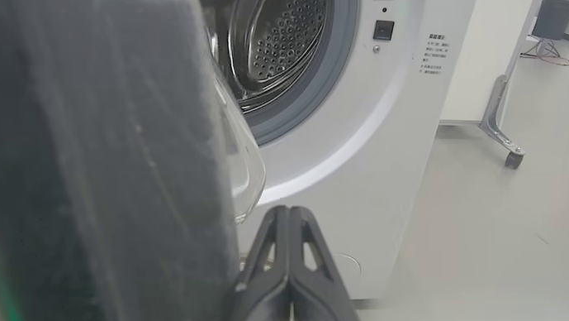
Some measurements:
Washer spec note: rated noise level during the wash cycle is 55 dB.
> Depth to the point near (555, 16), please. No need to be exact.
Approximately 292 cm.
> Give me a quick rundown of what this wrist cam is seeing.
The gripper is pointed at the front of a white front-loading washing machine with its door open and the metal drum showing. A blurry dark grey object blocks the left side. On the right there's a pale floor and a white panel or board on a wheeled foot.
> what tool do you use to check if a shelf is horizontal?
A spirit level
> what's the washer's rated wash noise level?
It's rated at 55 dB during the wash cycle.
> Compare the depth of pixel (296, 154) and pixel (517, 136); which is closer to the camera?
Pixel (296, 154).
> From where this photo was taken, how far away is pixel (472, 61)? No need to be exact.
Approximately 120 cm.
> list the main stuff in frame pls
Washing machine, gripper fingers, blurry dark grey object, white panel on a caster, cables, floor
> Guess how far pixel (276, 95) is from the lens. No need to be exact.
Approximately 51 cm.
